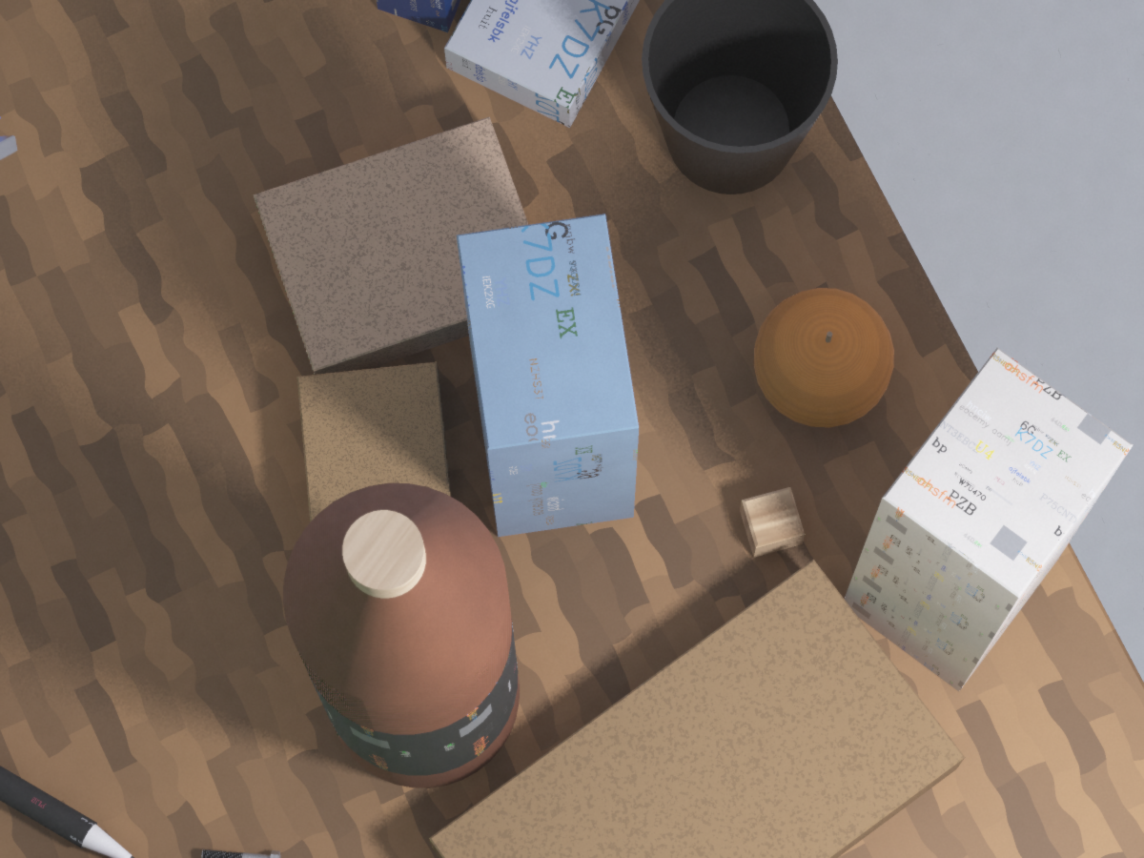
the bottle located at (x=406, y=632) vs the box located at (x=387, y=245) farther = the box
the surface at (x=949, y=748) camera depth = 5 feet
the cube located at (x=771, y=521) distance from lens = 5 feet
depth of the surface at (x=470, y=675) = 4 feet
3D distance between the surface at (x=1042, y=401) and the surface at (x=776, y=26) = 1 foot
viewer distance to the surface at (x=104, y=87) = 5 feet
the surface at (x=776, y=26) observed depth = 5 feet
